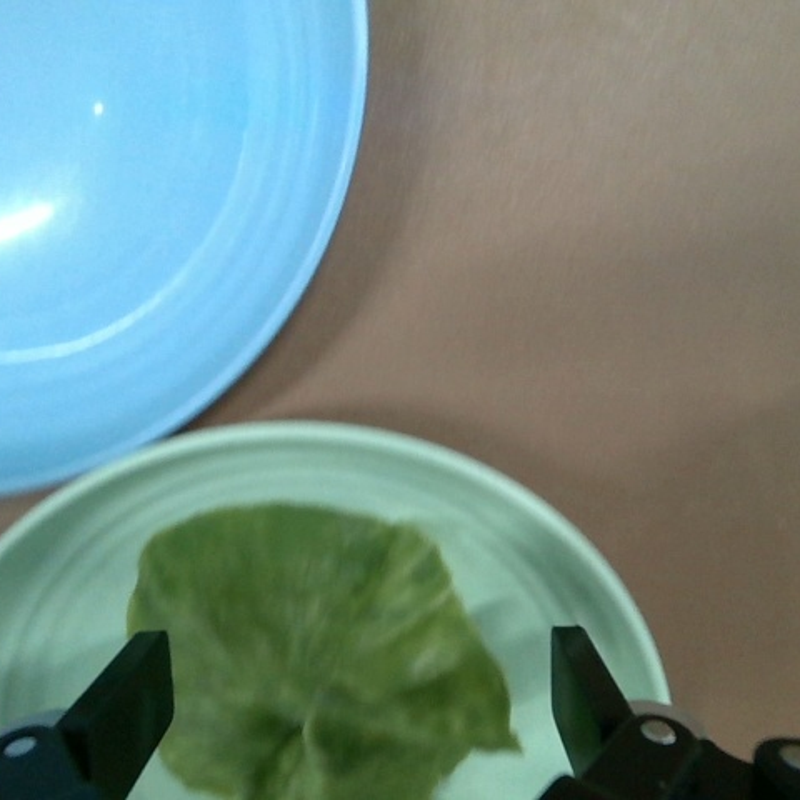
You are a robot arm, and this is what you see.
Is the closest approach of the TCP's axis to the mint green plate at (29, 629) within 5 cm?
No.

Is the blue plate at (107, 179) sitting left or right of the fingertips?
Left.

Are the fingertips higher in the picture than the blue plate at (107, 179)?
No.

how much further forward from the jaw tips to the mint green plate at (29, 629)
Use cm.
About 1.0 cm.

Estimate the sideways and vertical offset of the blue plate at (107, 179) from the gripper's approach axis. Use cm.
Left by 6.3 cm; up by 11.5 cm.

